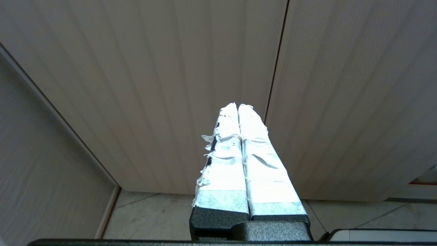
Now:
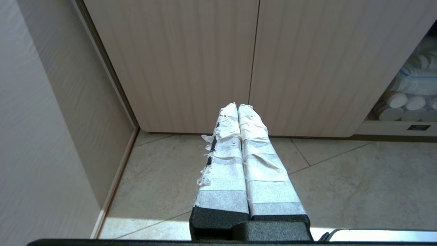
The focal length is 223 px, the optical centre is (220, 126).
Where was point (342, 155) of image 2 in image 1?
[370, 223]
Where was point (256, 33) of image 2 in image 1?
[269, 104]
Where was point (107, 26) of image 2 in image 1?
[58, 92]
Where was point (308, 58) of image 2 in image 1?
[340, 130]
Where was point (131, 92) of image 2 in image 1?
[105, 157]
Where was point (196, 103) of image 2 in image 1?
[188, 170]
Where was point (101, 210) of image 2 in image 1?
out of view
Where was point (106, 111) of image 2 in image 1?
[72, 183]
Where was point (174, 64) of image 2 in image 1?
[157, 133]
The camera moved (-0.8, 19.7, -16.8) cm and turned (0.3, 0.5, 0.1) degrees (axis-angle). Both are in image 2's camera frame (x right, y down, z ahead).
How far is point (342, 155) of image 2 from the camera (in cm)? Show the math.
Same point in image 1: (370, 223)
Lens distortion: small
Without the rotation = (370, 223) rotated by (-0.3, -0.5, -0.1) degrees = (368, 224)
Disparity in y = 224 - 155 = 69 px
Pixels from centre = 224 - 126 = 98 px
Depth = (focal length · move down - pixels from centre · move ahead) / disparity = (223 · 19.7 - 98 · (-16.8)) / 69 = (4393.1 - (-1646.4)) / 69 = 6039.5 / 69 = 87.5 cm
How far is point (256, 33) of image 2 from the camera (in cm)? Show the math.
Same point in image 1: (269, 104)
Lens distortion: small
Without the rotation = (269, 104) rotated by (-0.3, -0.5, -0.1) degrees = (267, 105)
Disparity in y = 105 - 33 = 72 px
Pixels from centre = 105 - 126 = -21 px
Depth = (focal length · move down - pixels from centre · move ahead) / disparity = (223 · 19.7 - (-21) · (-16.8)) / 72 = (4393.1 - 352.8) / 72 = 4040.3 / 72 = 56.1 cm
